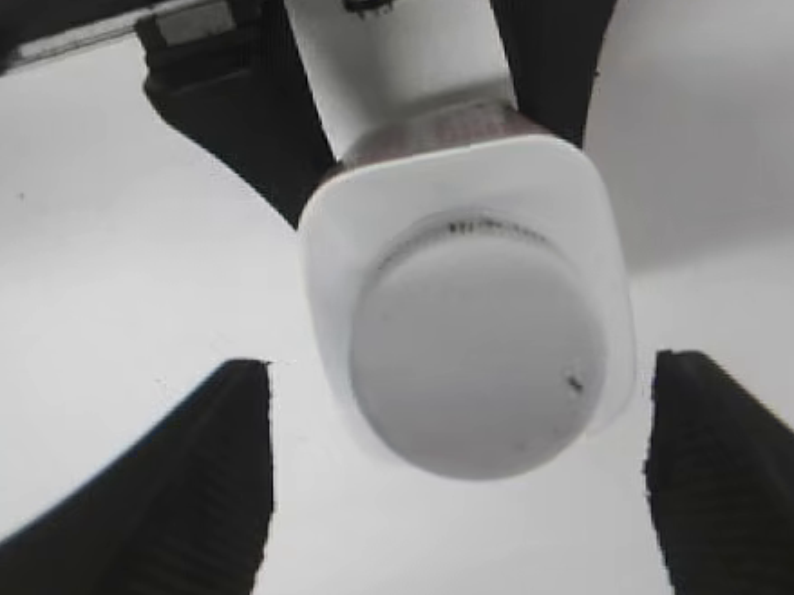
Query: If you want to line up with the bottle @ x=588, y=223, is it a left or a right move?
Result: It's right for the bottle @ x=588, y=223.
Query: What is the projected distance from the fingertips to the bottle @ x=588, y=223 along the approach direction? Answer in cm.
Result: 4.0 cm.
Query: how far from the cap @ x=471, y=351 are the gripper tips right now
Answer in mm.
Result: 12 mm from the fingertips.
